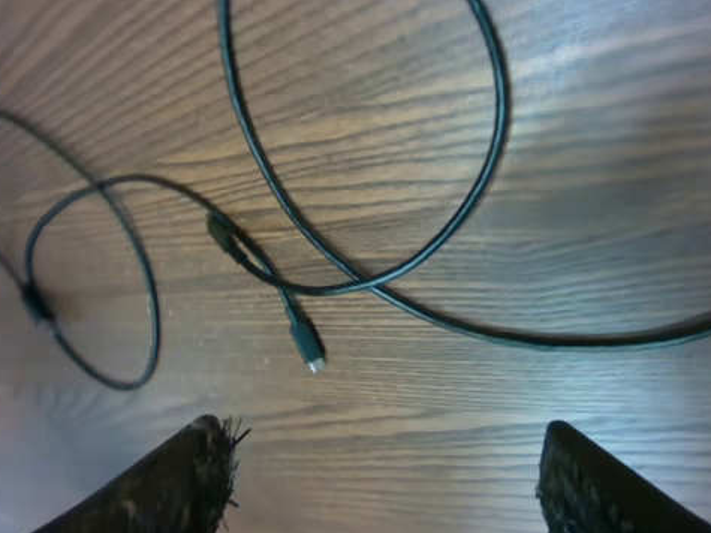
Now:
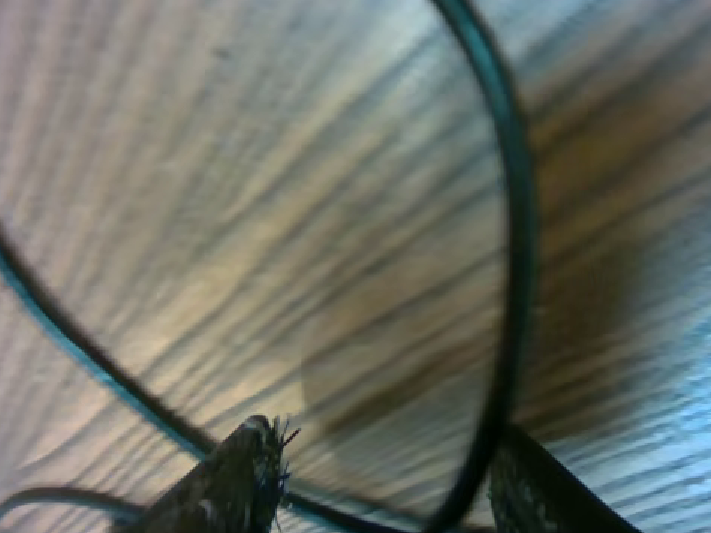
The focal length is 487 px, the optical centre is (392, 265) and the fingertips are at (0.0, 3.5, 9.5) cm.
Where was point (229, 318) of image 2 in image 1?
[336, 146]
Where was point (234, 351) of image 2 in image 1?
[329, 162]
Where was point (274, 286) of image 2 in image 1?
[367, 144]
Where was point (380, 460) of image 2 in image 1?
[369, 241]
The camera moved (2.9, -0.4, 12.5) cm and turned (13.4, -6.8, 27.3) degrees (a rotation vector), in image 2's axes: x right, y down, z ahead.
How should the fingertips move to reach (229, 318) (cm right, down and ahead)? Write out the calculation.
Same point in image 1: (336, 146)
Lens distortion: small
Corrected for the turn = (336, 146) rotated by (-13.4, 6.8, -27.3) degrees = (372, 283)
Disparity in x = 372 - 229 = 143 px
Pixels from centre = 372 - 392 = -20 px
Depth = (focal length · move right - pixels from centre · move ahead) / disparity = (487 · 2.9 - (-20) · 12.5) / 143 = (1412.3 - (-250)) / 143 = 1662.3 / 143 = 11.6 cm
Right of the camera = (x - centre x) · depth / focal length = (229 - 392) · 11.6 / 487 = -3.9 cm
Down from the camera = (y - centre y) · depth / focal length = (318 - 265) · 11.6 / 487 = 1.3 cm
Offset = (right, down, depth) - fingertips = (-3.9, 1.3, 11.6) - (0.0, 3.5, 9.5) = (-3.9, -2.2, 2.1) cm
Between the fingers? no
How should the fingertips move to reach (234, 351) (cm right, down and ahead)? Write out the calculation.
Same point in image 1: (329, 162)
Lens distortion: small
Corrected for the turn = (329, 162) rotated by (-13.4, 6.8, -27.3) degrees = (373, 300)
Disparity in x = 373 - 234 = 139 px
Pixels from centre = 373 - 392 = -19 px
Depth = (focal length · move right - pixels from centre · move ahead) / disparity = (487 · 2.9 - (-19) · 12.5) / 139 = (1412.3 - (-237.5)) / 139 = 1649.8 / 139 = 11.9 cm
Right of the camera = (x - centre x) · depth / focal length = (234 - 392) · 11.9 / 487 = -3.9 cm
Down from the camera = (y - centre y) · depth / focal length = (351 - 265) · 11.9 / 487 = 2.1 cm
Offset = (right, down, depth) - fingertips = (-3.9, 2.1, 11.9) - (0.0, 3.5, 9.5) = (-3.9, -1.4, 2.4) cm
Between the fingers? no
